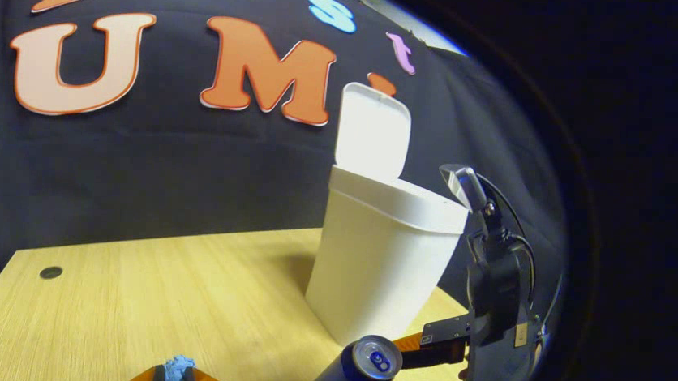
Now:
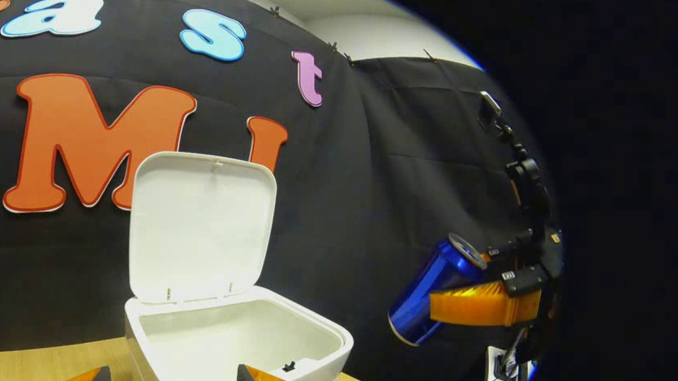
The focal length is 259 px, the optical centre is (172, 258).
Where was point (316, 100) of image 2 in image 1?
[411, 70]
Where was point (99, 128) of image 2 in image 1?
[274, 60]
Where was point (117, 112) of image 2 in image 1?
[283, 52]
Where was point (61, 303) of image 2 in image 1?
[230, 192]
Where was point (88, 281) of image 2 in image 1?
[257, 175]
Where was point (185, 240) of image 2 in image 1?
[362, 141]
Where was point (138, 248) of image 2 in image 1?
[340, 139]
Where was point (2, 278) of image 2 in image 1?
[185, 163]
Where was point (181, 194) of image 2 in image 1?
[362, 112]
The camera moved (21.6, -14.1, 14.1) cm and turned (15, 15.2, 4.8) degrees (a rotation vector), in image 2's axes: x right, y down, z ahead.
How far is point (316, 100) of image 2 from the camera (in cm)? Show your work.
In image 1: (411, 70)
Lens distortion: too large to triangulate
Depth by eye ≈ 61.9 cm
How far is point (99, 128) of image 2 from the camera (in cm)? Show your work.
In image 1: (274, 60)
Lens distortion: too large to triangulate
Depth by eye ≈ 44.3 cm
